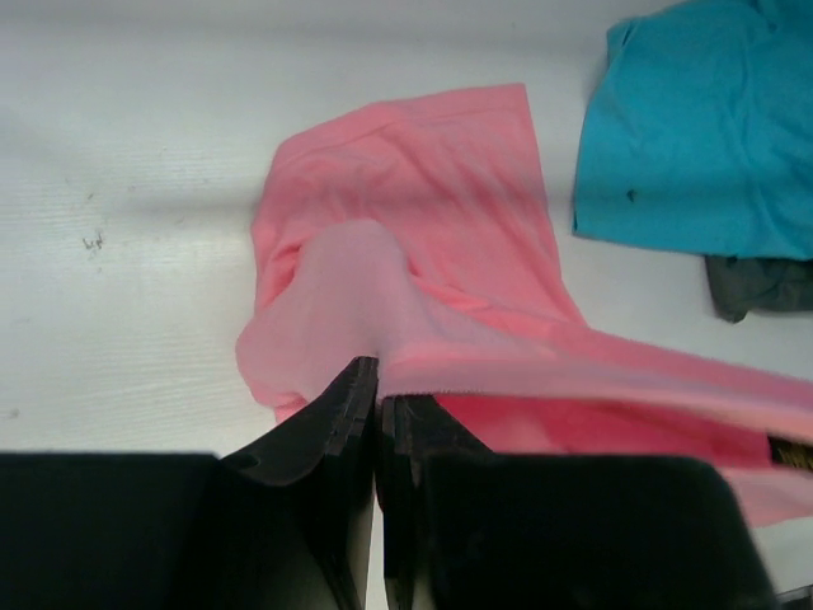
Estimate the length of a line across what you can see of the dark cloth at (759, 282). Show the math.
Real size ~ 5.3 cm
Edge pixels: (759, 258), (759, 309)
Size in pixels = 309 - 258 = 51 px
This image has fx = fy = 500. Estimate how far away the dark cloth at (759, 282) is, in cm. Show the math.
Depth = focal length * real size / size in pixels = 500 * 5.3 / 51 = 52.0 cm
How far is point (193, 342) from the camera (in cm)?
39.5
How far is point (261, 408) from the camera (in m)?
0.41
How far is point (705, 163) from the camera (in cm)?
51.7
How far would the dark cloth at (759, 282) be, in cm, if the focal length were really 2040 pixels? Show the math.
Depth = focal length * real size / size in pixels = 2040 * 5.3 / 51 = 212.0 cm
